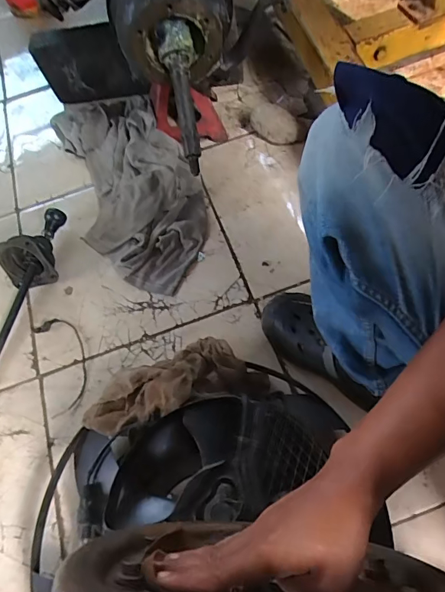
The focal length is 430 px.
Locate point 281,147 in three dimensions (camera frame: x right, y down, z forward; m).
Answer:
(0.128, -0.321, 0.920)

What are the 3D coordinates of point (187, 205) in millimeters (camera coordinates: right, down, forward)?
(-71, -182, 858)

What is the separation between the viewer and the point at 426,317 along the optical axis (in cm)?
36.7

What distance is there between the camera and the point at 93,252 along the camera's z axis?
33.18 inches

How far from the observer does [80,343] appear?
75.9 cm

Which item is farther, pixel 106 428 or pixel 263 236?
pixel 263 236

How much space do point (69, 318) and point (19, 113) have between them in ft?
1.888

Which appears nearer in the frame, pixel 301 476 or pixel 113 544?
pixel 113 544

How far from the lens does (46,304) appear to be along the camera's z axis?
2.612ft

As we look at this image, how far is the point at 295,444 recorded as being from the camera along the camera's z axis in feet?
1.783

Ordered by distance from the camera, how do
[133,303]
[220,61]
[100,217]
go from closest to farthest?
1. [220,61]
2. [133,303]
3. [100,217]

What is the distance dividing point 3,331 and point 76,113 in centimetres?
52.5

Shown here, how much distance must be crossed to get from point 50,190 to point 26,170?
0.077m

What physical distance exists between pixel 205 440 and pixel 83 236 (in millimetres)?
516

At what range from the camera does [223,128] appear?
931 millimetres

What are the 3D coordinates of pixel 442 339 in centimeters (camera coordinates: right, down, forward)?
(16.5, 3.3, 31.6)

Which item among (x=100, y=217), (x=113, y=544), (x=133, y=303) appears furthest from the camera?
(x=100, y=217)

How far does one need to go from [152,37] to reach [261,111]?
330 mm

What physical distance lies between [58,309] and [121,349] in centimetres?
14.8

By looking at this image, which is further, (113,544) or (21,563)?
(21,563)

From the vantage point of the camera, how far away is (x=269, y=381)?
0.692 metres

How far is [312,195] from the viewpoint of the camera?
1.269 ft

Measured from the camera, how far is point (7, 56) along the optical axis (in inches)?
43.75
